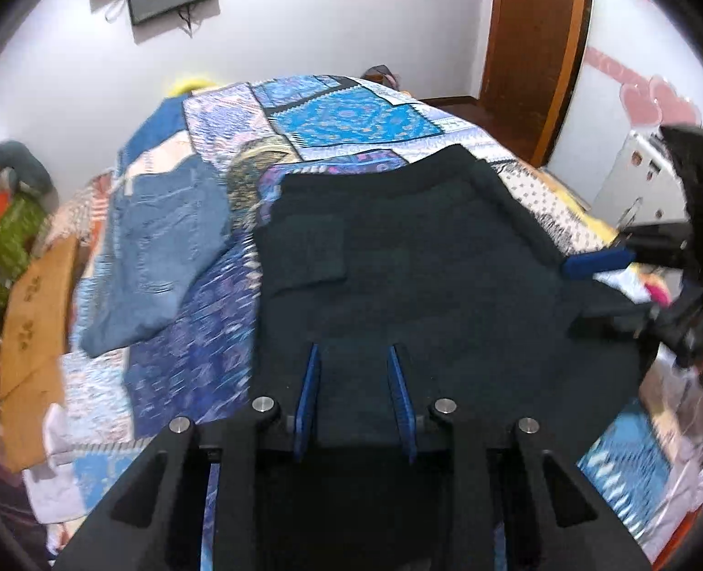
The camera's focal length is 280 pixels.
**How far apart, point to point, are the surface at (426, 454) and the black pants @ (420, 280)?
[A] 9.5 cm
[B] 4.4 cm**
A

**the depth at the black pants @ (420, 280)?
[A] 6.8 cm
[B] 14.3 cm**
B

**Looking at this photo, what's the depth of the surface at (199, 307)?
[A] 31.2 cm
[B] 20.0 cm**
B

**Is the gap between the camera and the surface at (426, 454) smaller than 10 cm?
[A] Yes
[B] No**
A

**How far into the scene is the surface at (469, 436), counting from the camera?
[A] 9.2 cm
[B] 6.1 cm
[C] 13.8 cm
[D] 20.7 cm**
B

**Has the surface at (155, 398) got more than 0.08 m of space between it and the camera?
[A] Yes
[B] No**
A

